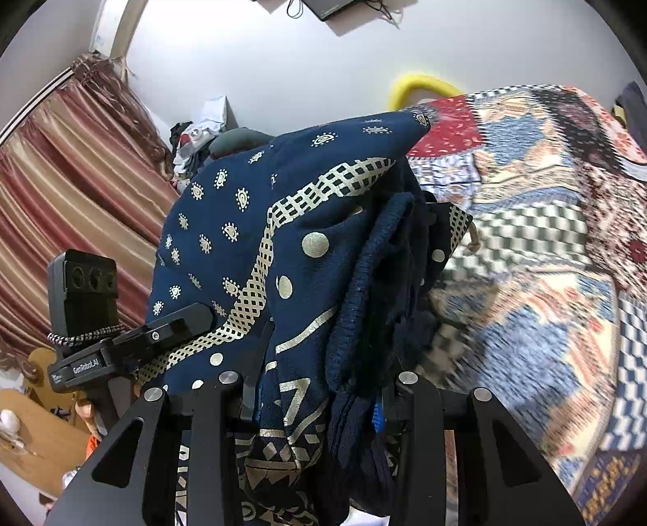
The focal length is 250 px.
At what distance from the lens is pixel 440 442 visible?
1.85 inches

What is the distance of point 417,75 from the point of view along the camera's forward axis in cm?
83.2

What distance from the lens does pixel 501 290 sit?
0.209m

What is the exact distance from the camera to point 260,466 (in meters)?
0.077

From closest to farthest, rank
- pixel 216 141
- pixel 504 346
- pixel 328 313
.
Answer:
pixel 328 313 < pixel 504 346 < pixel 216 141

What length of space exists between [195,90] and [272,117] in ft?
1.971

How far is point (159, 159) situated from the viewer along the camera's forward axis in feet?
4.871

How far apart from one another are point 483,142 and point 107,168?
194.2 cm

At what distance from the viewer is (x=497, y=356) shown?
17.5cm

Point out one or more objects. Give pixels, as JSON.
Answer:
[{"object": "patchwork bedspread", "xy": [539, 226]}]

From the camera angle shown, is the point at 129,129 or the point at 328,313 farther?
the point at 129,129

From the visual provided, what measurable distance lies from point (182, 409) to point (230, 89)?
1628 millimetres

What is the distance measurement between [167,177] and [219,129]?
0.602 m

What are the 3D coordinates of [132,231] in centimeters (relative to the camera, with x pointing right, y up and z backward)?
(-123.6, 21.5, -129.4)

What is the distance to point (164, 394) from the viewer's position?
0.203 ft

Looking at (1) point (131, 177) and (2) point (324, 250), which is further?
(1) point (131, 177)

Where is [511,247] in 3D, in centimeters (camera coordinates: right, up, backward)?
(21.2, 1.8, -22.6)

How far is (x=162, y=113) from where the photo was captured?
4.678 ft
